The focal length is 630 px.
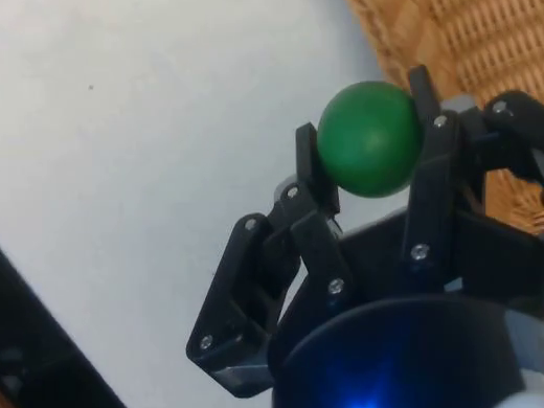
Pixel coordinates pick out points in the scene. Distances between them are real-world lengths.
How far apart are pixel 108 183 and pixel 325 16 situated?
224mm

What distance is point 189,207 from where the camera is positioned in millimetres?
514

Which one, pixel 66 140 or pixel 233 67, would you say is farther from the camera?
pixel 66 140

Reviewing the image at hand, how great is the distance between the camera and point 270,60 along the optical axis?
1.403ft

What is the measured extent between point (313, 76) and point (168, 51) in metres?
0.100

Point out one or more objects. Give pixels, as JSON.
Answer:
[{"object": "ball", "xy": [368, 138]}]

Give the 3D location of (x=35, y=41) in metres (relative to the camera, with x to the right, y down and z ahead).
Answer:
(-0.164, -0.113, 0.454)

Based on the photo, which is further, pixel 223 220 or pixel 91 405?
pixel 91 405

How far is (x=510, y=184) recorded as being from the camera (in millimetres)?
430

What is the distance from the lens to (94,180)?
1.694 ft

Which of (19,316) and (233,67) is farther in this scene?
(19,316)

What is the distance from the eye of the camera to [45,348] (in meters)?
0.658

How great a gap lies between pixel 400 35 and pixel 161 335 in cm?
38.4

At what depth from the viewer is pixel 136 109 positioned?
1.541 ft

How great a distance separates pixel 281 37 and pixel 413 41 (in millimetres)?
96

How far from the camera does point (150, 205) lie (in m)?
0.521

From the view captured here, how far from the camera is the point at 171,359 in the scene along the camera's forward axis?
629mm

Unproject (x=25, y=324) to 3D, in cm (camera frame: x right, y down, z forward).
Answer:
(-24.3, 11.9, 64.1)
